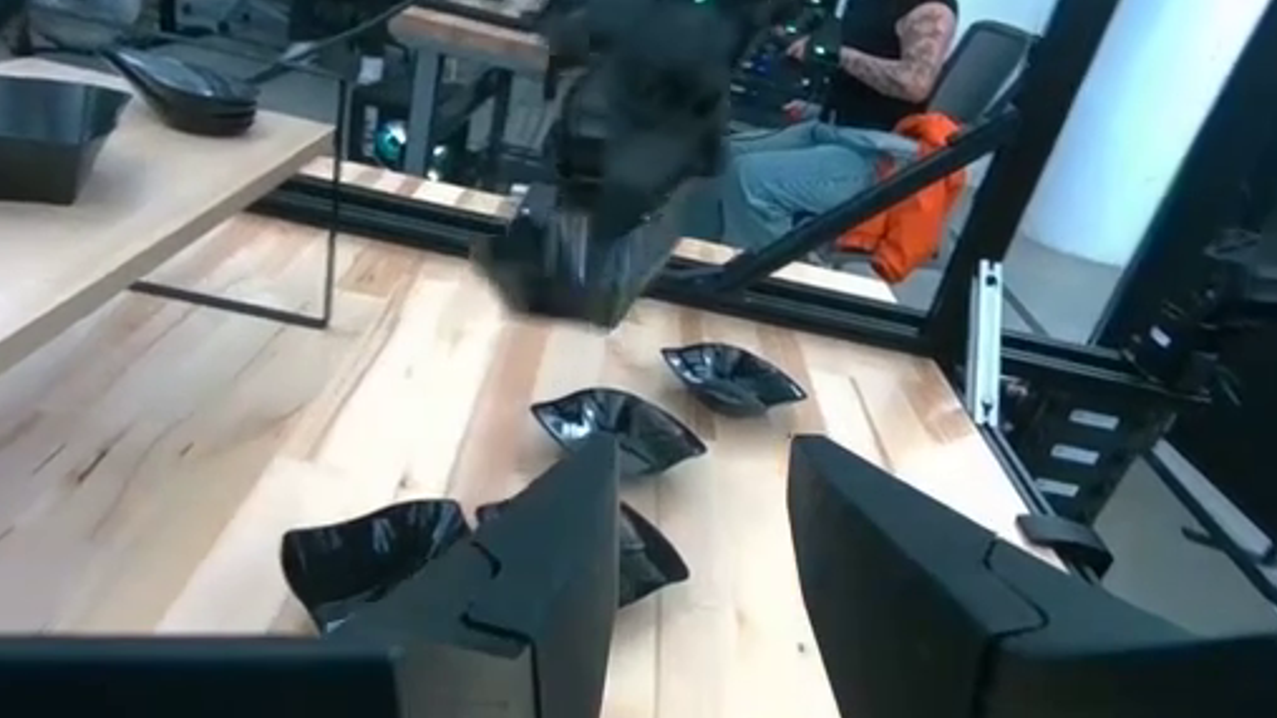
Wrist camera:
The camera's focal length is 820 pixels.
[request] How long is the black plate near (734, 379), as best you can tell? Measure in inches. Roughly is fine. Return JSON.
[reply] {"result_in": 4}
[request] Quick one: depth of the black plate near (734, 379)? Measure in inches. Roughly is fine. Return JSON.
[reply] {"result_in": 24}
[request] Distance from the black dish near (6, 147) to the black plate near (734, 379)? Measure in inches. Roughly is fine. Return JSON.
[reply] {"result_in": 18}
